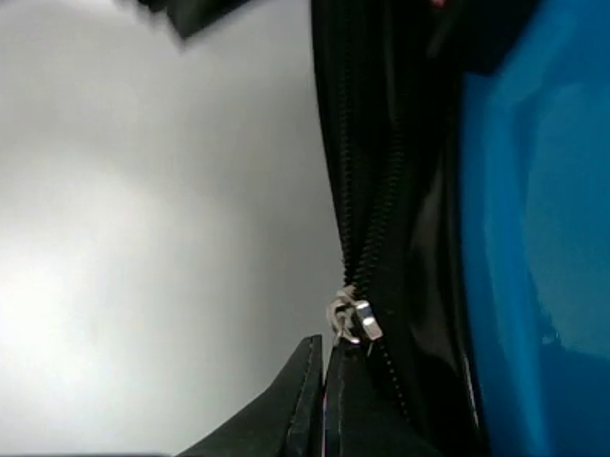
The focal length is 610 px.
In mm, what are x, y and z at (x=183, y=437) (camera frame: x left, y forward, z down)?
(49, 244, 85)

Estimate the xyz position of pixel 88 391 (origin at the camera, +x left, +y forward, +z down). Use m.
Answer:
(0.090, 0.253, 0.068)

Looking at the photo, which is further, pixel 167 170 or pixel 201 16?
pixel 167 170

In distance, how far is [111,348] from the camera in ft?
0.846

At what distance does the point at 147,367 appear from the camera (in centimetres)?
25.4

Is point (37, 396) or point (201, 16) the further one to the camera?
point (37, 396)

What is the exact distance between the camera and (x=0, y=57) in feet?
1.000

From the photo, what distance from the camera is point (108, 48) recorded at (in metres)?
0.302

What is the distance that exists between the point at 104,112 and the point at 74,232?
58mm

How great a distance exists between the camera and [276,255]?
264 mm

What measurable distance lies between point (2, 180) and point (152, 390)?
0.120m

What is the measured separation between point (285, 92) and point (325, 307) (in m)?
0.102

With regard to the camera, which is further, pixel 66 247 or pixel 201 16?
pixel 66 247

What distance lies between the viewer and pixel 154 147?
284mm

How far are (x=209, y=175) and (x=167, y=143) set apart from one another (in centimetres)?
2.5

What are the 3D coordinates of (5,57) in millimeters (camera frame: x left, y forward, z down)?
(142, 304, -81)

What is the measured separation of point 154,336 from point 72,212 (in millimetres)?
69

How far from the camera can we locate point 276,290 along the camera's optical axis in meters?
0.259

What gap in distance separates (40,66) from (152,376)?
159mm

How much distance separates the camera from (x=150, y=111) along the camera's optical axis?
0.951 ft

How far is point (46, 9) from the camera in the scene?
12.22 inches
